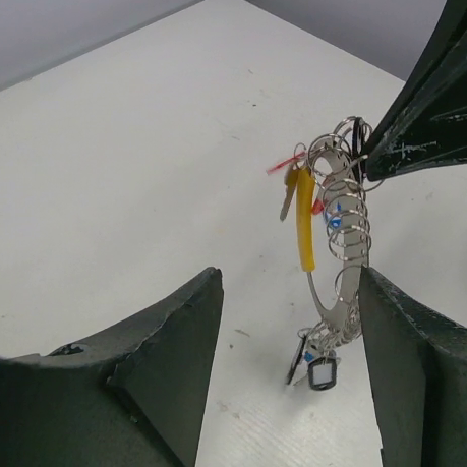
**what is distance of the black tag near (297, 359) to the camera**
Around 36.9 centimeters.

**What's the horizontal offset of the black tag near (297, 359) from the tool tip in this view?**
About 0.4 centimeters to the right.

